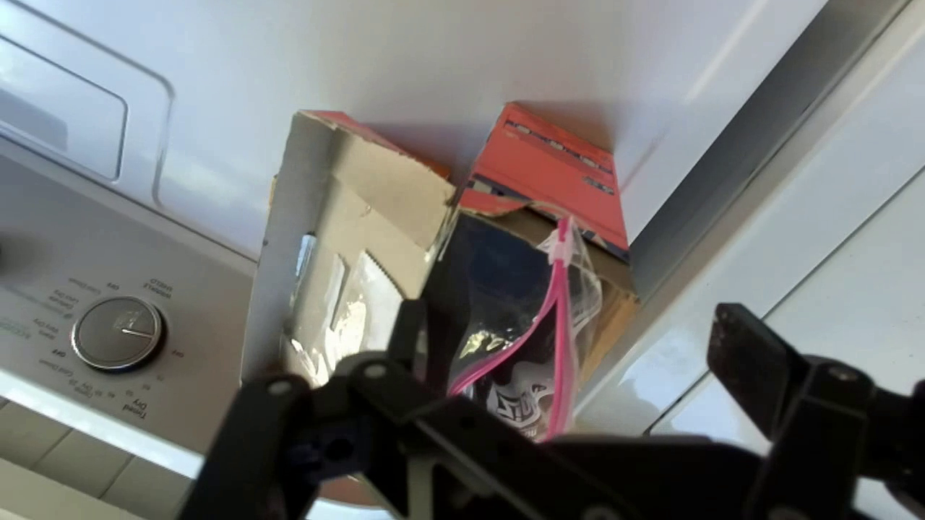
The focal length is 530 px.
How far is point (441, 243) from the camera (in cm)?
26.1
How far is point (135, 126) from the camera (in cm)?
49.1
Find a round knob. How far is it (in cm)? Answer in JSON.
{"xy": [117, 329], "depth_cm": 45.5}
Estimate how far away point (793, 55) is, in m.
0.425
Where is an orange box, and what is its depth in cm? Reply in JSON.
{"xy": [538, 165], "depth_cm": 34.3}
